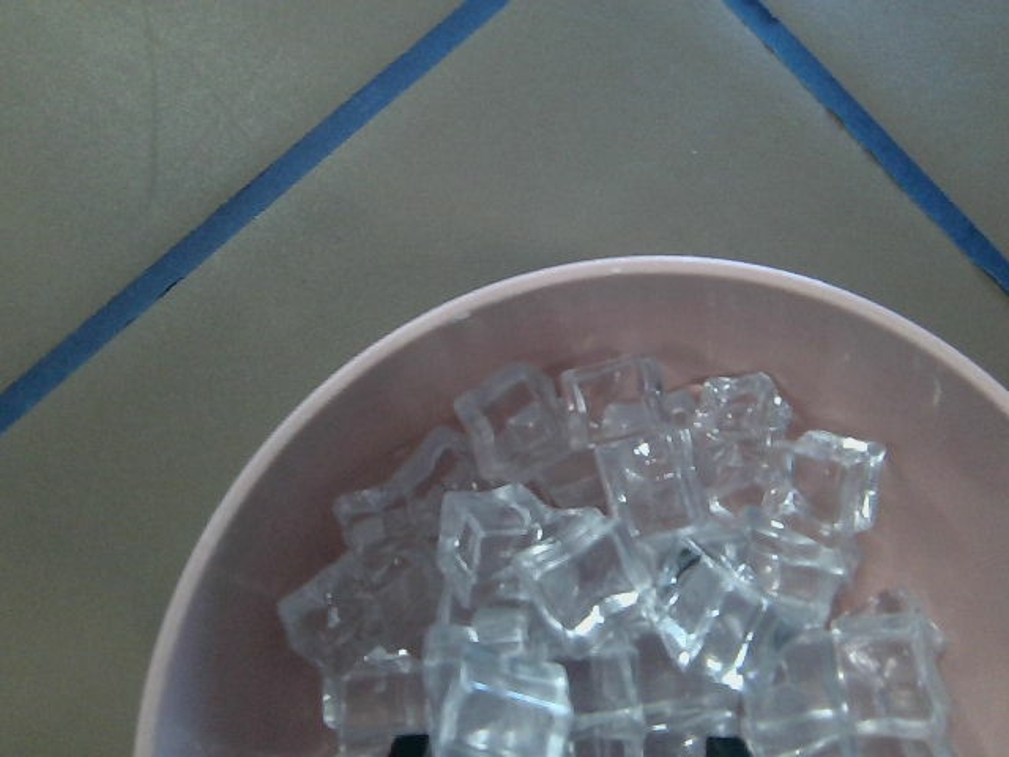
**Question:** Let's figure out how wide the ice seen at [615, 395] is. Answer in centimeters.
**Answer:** about 2.4 cm

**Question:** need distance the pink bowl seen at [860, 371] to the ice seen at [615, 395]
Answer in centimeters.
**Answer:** about 5.7 cm

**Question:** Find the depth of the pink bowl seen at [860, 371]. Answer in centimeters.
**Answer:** about 16.4 cm

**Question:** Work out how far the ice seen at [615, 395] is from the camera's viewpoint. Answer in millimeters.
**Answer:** about 187 mm

